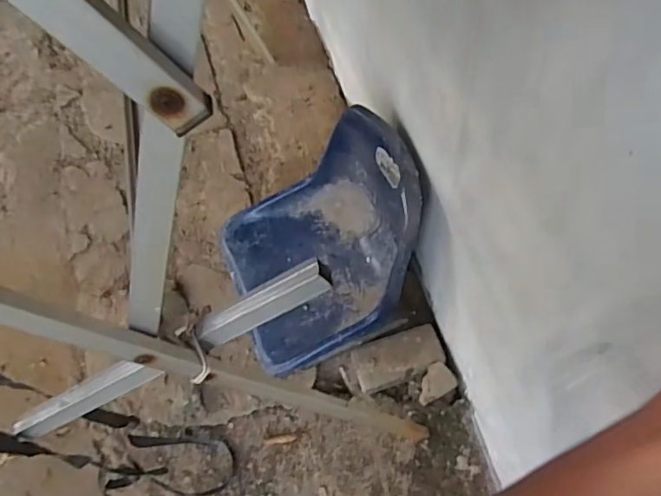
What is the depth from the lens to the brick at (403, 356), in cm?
132.0
